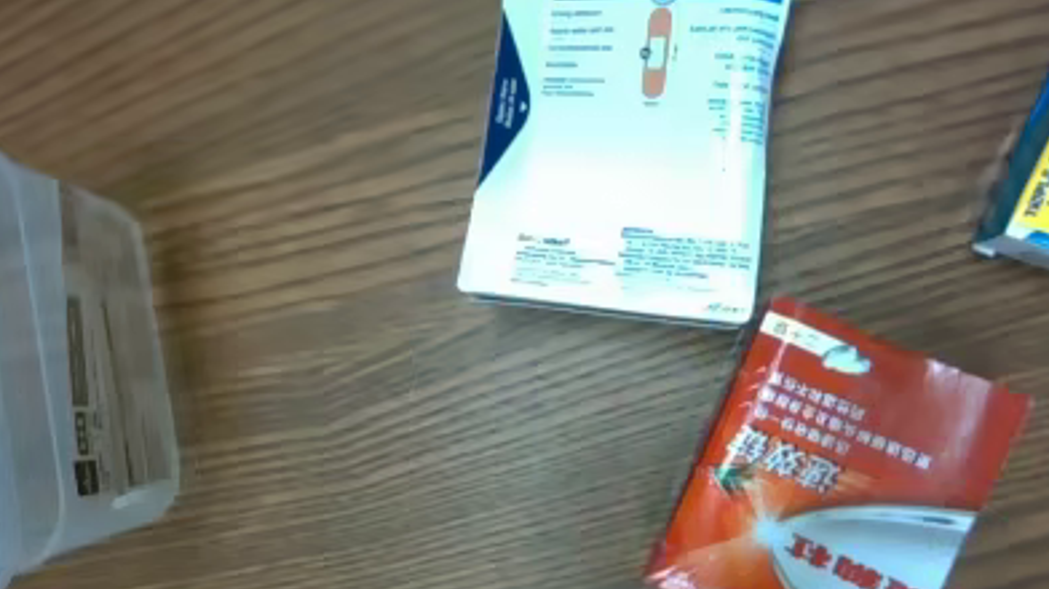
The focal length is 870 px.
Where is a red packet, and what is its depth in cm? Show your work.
Position in the image: (860, 440)
Edge pixels: (712, 433), (958, 550)
Size in pixels = sqrt((958 - 712)^2 + (550 - 433)^2) = 272 px
Actual size: about 6.8 cm
Depth = focal length * actual size / size in pixels = 870 * 6.8 / 272 = 21.8 cm
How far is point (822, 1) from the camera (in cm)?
26.2
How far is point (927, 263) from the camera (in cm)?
25.4
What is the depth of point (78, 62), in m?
0.316
